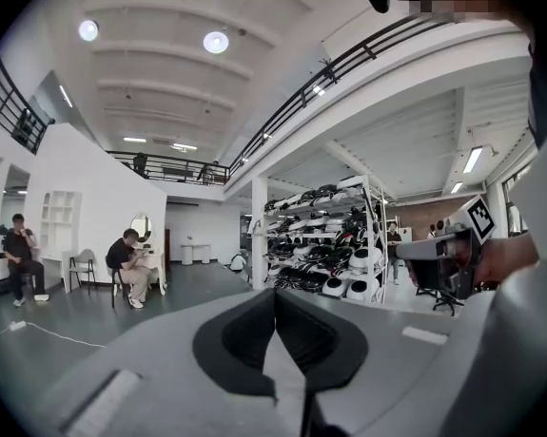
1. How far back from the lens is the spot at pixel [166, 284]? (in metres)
Approx. 2.72 metres
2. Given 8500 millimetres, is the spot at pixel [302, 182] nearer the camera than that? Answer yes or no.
Yes
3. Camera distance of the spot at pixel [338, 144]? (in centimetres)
Approx. 219 centimetres
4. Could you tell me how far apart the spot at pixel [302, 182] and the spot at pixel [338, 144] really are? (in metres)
Approx. 2.04 metres
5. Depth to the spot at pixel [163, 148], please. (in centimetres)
Approx. 618 centimetres
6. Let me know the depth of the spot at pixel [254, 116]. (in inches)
Approx. 178 inches
